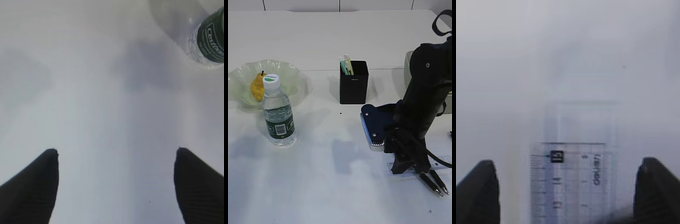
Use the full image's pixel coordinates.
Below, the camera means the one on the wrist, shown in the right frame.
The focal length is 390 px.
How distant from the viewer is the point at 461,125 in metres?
0.158

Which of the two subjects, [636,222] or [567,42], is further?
[567,42]

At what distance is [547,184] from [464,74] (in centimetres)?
5.6

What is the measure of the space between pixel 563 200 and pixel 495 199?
59 mm

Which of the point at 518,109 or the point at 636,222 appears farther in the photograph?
the point at 518,109

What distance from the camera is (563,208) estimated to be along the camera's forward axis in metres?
0.167

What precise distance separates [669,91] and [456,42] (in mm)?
87

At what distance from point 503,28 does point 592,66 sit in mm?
38

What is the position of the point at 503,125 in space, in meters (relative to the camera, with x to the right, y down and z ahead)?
(-0.027, 0.006, 0.158)

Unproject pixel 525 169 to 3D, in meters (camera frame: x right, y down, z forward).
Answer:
(-0.018, 0.024, 0.164)

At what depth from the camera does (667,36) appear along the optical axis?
0.151 meters

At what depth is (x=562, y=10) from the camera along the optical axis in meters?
0.147

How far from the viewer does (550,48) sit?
151mm

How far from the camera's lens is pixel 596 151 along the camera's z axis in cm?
16.1

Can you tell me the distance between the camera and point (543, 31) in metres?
0.149

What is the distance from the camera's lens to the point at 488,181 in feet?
0.339

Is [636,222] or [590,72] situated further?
[590,72]
